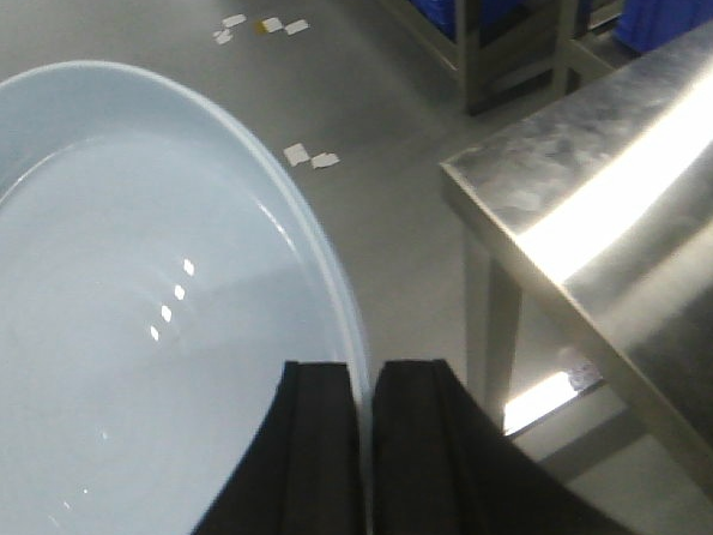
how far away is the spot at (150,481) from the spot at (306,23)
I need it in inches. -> 75.1 in
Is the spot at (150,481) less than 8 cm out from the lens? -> no
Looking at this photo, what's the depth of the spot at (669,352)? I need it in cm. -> 32.1 cm
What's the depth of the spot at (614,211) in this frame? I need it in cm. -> 36.9 cm
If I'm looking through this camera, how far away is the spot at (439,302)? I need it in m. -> 1.273 m
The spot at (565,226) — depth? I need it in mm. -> 368 mm
